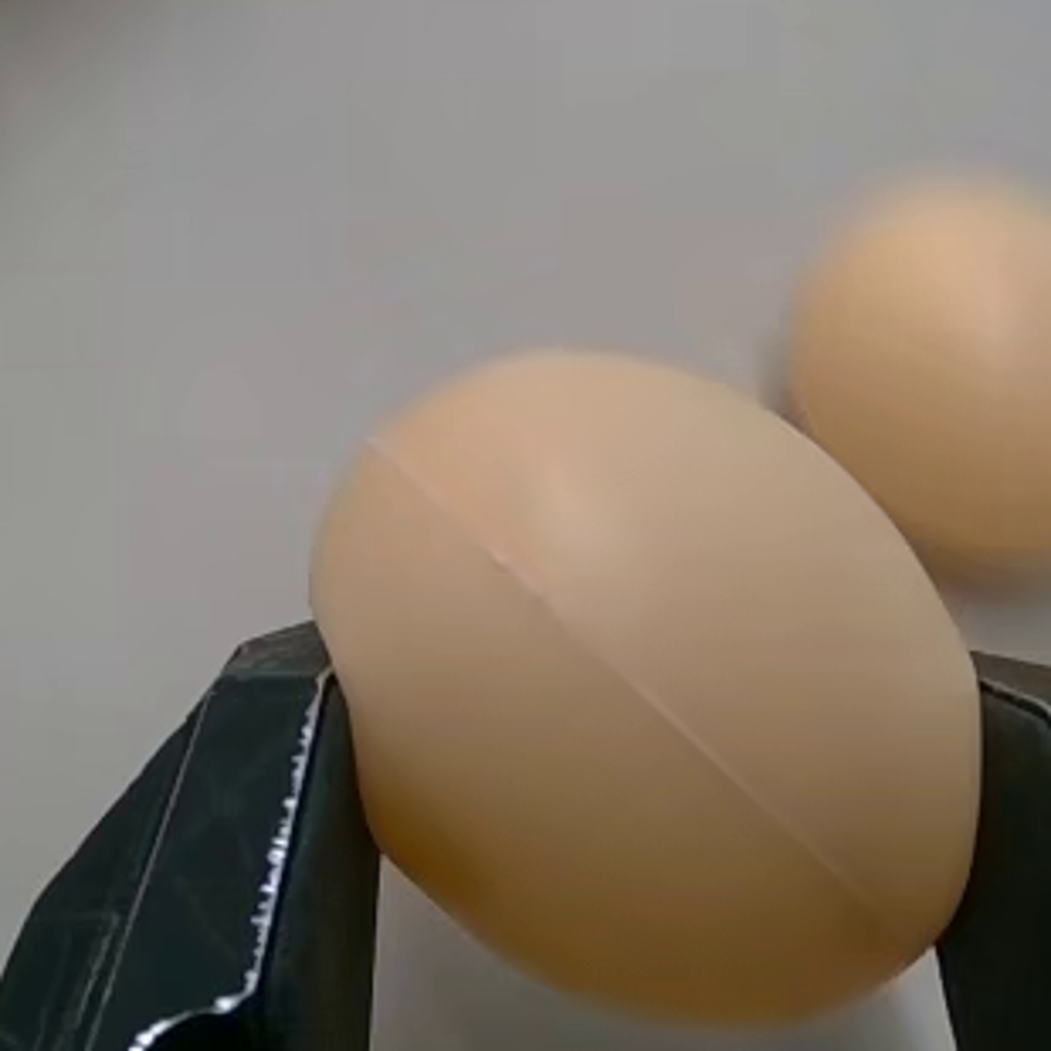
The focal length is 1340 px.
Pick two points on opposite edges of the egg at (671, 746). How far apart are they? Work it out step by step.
True size ~ 4.4 cm
Edges: (568, 354), (744, 1023)
Apparent size = sqrt((744 - 568)**2 + (1023 - 354)**2) = 692 px
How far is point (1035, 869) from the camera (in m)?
0.075
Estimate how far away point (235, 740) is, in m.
0.074
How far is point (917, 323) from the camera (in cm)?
13.1
